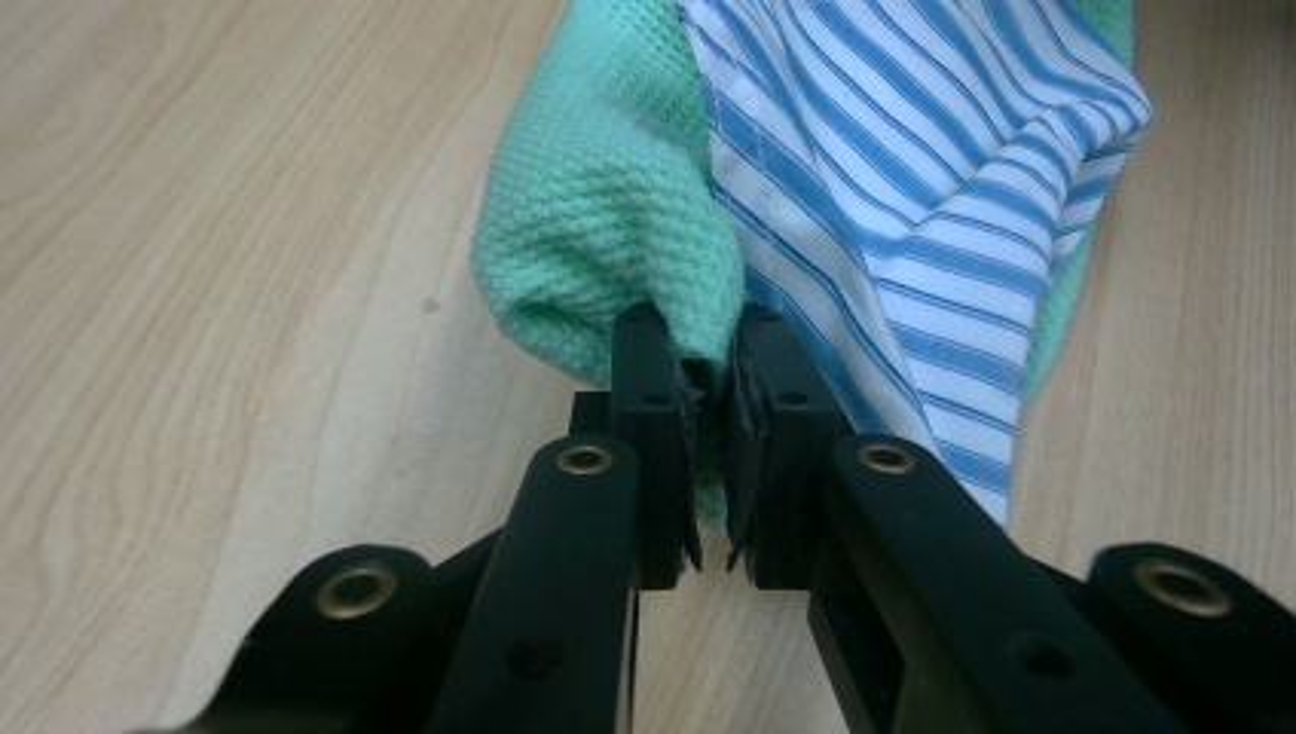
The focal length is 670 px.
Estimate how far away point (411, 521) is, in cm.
14.0
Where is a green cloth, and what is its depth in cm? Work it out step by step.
Location: (606, 237)
Edges: (485, 206), (706, 176)
Span in pixels = √((706 - 485)² + (206 - 176)²) = 223 px
Actual span ≈ 3.4 cm
Depth = focal length · actual span / span in pixels = 670 · 3.4 / 223 = 10.2 cm
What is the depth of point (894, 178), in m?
0.118
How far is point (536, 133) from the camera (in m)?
0.103
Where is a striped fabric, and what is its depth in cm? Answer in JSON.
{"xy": [930, 123], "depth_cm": 12.1}
